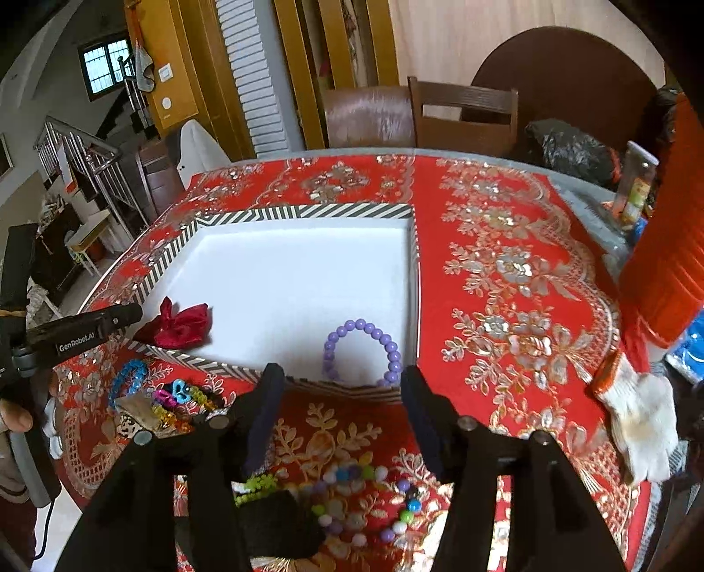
Prompt: distance from camera to the surface at column 257, row 306? A rough figure will do. Write numbers in words.
Response: twenty-seven centimetres

Prompt: Say the depth of the surface at column 314, row 405. A rough figure will do. Write numbers in words.
Response: twenty centimetres

Prompt: Check which of the surface at column 528, row 365 and the surface at column 249, row 125 is farther from the camera.
Response: the surface at column 249, row 125

Prompt: Does the surface at column 190, row 238 appear closer to the camera than the surface at column 362, row 456 in this picture? Return a boolean.
Response: false

Prompt: How far does the camera sit from the surface at column 500, row 111? A rough figure will do. Write numbers in words.
Response: sixty-two centimetres

